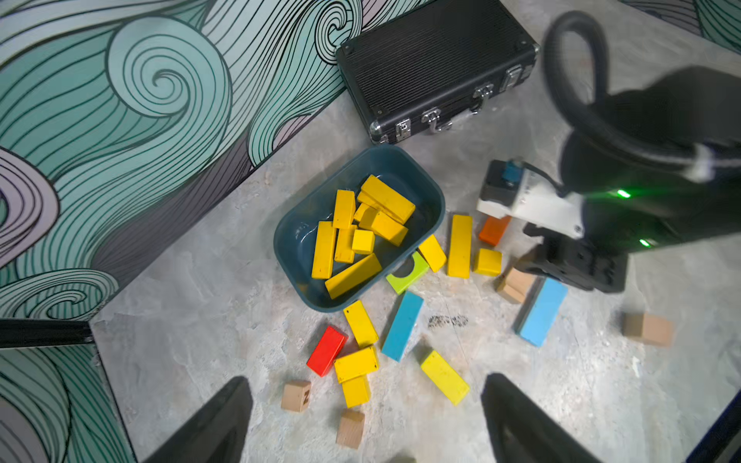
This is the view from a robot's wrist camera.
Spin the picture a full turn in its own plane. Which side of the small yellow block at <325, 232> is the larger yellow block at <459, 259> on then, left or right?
Right.
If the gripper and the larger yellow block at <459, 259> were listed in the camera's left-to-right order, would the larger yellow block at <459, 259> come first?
No.
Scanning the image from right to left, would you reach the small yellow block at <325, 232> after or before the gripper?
After.
